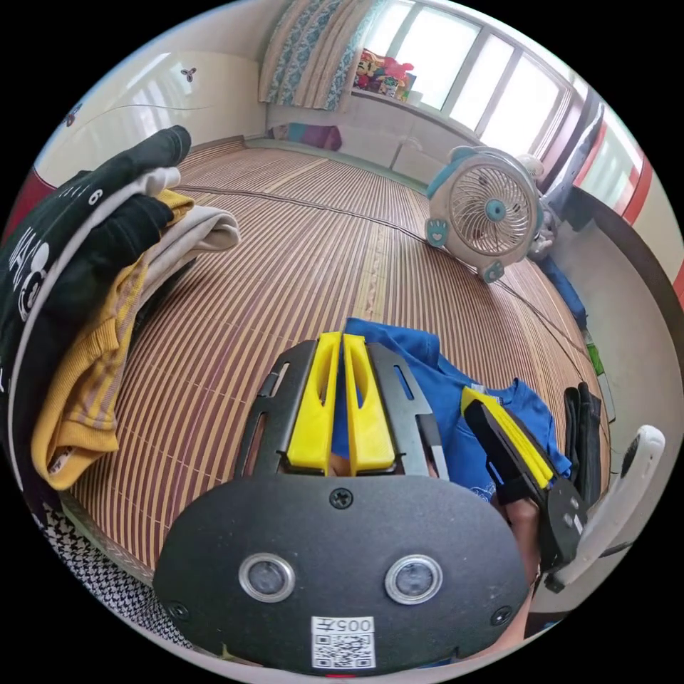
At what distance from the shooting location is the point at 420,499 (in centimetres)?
4.5

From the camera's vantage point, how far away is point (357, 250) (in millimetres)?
359

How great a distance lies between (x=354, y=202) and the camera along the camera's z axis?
512 mm

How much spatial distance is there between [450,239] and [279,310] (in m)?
0.46

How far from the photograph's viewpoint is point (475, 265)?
0.46 metres

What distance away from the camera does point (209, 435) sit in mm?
159

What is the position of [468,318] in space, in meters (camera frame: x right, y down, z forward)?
(0.248, -0.056, 0.355)

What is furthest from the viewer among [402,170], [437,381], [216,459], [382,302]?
[402,170]

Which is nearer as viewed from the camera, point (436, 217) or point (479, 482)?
point (479, 482)

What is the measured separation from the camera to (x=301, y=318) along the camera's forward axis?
0.819ft

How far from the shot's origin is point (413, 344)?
252 millimetres

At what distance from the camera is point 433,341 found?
0.843 feet

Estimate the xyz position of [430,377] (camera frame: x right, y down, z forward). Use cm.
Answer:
(11.6, 4.3, 25.2)

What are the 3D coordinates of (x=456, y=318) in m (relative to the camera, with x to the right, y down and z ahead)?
(0.211, -0.053, 0.341)

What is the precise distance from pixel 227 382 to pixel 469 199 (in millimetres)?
609

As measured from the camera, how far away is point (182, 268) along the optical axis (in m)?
0.24

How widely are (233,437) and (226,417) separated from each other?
2.1 cm

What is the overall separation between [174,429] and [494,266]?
710 mm

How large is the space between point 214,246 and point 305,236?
0.586 feet

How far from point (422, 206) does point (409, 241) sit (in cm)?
46.6

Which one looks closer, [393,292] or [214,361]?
[214,361]

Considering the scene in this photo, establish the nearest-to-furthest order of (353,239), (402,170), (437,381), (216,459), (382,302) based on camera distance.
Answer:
1. (216,459)
2. (437,381)
3. (382,302)
4. (353,239)
5. (402,170)

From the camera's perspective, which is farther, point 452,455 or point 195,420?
point 452,455
